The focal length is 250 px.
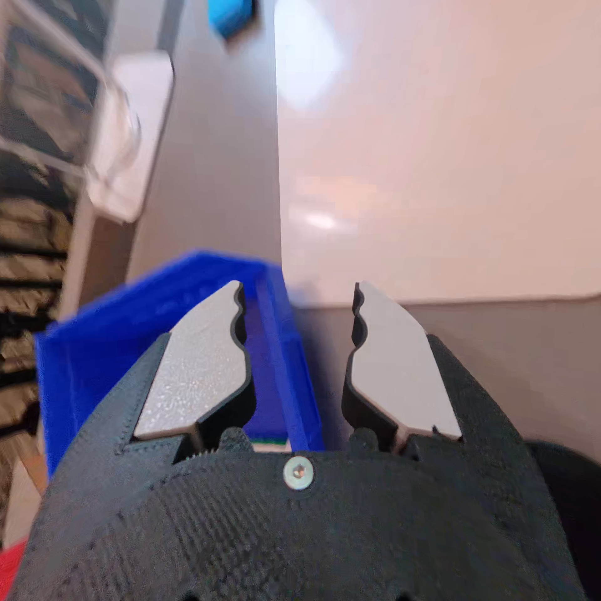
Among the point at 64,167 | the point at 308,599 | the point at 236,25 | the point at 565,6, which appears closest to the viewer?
the point at 308,599

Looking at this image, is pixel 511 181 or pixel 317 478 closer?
pixel 317 478

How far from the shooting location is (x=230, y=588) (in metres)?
0.037

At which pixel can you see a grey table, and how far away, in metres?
(214,162), 0.298 metres

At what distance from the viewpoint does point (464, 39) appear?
7.07 inches

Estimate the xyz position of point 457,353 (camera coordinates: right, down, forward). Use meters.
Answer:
(0.113, 0.038, 0.182)

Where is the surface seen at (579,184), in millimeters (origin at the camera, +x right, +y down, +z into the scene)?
(167, -70, 151)

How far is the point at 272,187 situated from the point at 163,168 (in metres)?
0.192

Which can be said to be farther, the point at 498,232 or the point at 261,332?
the point at 261,332

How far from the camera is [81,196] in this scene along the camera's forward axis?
0.454 m

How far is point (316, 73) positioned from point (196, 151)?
0.550 feet

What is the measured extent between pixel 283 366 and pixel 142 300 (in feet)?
0.464

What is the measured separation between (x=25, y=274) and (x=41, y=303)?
2.172ft

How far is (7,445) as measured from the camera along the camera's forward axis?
2772mm

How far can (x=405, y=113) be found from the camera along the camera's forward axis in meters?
0.198

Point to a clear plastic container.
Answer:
(65, 114)

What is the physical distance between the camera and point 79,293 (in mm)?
456

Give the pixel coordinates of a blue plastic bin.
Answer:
(107,341)

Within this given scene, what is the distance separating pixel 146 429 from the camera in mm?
61

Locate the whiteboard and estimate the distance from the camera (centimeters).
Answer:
(423, 146), 19.2 centimeters

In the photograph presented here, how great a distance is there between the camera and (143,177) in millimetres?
360
